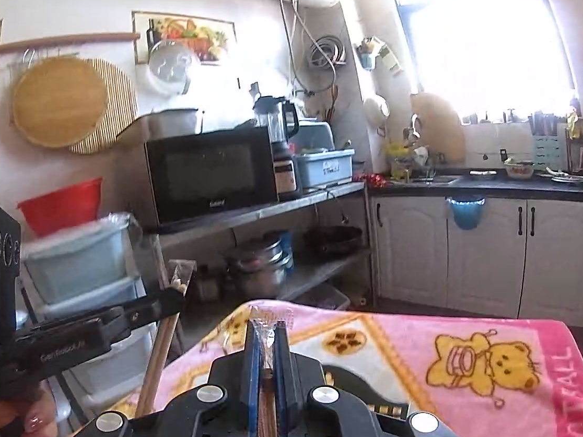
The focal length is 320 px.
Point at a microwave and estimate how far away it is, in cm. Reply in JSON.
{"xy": [188, 176], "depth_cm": 91.7}
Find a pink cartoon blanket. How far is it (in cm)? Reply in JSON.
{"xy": [510, 386], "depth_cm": 36.1}
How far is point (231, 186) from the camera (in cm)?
97.3
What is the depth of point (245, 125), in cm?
110.7
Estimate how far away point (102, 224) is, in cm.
77.2
